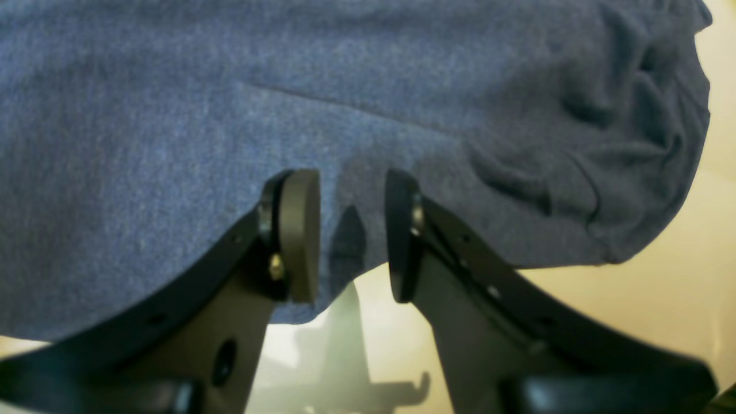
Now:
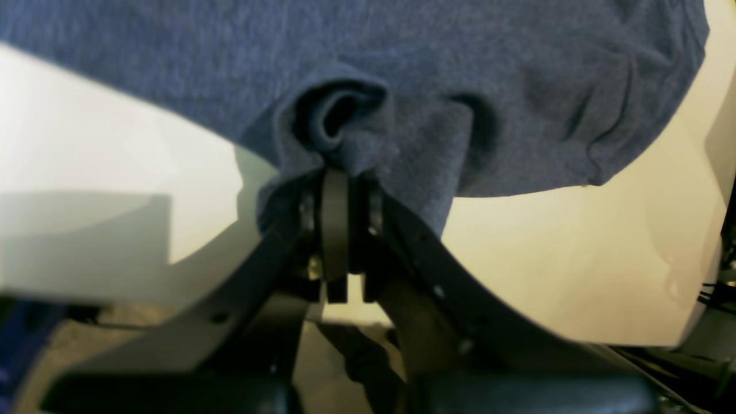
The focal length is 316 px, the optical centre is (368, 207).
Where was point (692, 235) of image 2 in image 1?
out of view
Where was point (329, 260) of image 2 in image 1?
on the gripper
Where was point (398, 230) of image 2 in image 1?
on the gripper
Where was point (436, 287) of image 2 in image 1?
on the gripper
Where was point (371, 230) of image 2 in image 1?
on the gripper
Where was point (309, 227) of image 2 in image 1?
on the gripper
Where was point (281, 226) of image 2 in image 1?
on the gripper
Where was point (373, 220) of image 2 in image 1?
on the gripper
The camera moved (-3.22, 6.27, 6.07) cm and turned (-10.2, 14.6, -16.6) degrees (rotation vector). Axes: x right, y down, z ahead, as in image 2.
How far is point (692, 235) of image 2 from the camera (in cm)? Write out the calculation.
Same point in image 1: out of view, so can't triangulate
Depth by eye ≈ 31.5 cm
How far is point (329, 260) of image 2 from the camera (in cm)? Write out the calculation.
Same point in image 1: it moves with the camera, so can't triangulate
Depth by eye ≈ 9.3 cm
